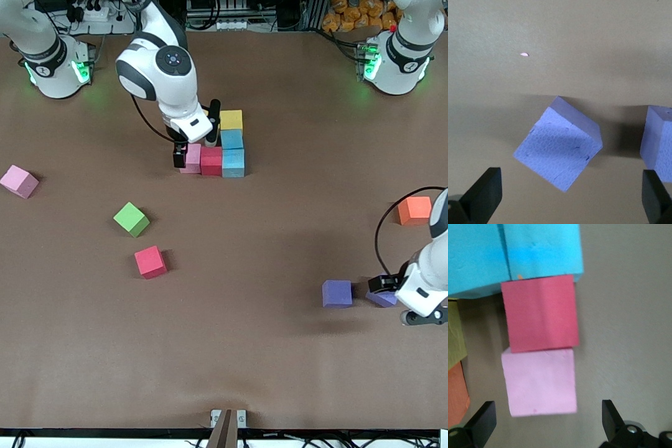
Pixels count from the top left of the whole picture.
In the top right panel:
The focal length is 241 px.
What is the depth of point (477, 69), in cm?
26.9
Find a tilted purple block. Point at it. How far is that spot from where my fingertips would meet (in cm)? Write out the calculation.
Where the fingertips would meet: at (572, 181), depth ≈ 16.4 cm
Tilted purple block: at (559, 143), depth ≈ 21.8 cm
Ahead = object depth - fingertip depth = 21.8 - 16.4 = 5.4 cm
Right of the fingertips ≈ -1.5 cm
Down from the fingertips ≈ -1.4 cm
Total distance = √(ahead² + right² + down²) = √(5.4² + (-1.5)² + (-1.4)²) = 5.8 cm
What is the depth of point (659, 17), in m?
0.259
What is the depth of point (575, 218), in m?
0.299
